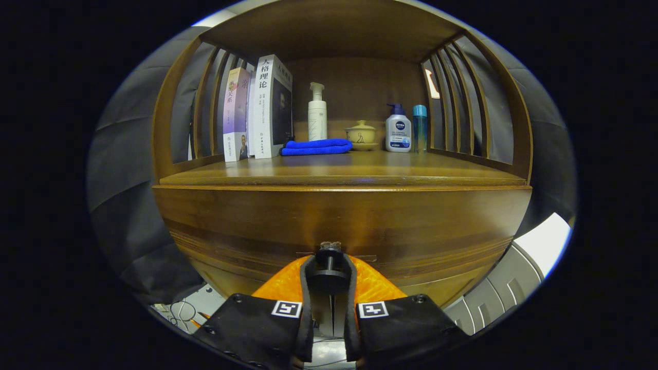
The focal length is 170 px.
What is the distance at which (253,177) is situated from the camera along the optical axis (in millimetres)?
143

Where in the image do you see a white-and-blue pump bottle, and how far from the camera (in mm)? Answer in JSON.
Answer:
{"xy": [398, 131], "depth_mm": 343}

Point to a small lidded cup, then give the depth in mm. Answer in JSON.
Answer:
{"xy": [362, 134], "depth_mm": 352}

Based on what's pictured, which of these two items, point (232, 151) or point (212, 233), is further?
point (232, 151)

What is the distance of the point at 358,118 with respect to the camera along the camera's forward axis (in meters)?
0.423

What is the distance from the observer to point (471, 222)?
13.0cm

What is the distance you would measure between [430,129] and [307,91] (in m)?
0.374

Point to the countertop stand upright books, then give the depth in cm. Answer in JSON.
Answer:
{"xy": [259, 110], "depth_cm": 25.2}

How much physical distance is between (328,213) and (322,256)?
4.5cm

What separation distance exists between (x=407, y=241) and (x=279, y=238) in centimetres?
12.3

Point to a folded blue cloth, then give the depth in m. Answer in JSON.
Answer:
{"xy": [316, 147], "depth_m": 0.306}

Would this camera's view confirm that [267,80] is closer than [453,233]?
No

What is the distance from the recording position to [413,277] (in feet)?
0.494

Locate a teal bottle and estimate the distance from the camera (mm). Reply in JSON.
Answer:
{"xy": [420, 126], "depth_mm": 337}

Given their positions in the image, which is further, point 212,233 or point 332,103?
point 332,103

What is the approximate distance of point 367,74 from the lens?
368 mm

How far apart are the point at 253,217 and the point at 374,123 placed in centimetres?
41.8

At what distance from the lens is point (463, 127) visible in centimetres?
24.5

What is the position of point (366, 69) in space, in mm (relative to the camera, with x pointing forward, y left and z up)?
(361, -98, 415)

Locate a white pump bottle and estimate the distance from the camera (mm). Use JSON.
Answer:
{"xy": [317, 115], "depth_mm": 332}

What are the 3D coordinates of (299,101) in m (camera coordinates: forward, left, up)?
(0.407, 0.094, 0.295)

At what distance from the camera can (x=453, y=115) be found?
270 millimetres

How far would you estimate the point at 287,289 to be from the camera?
0.088 m
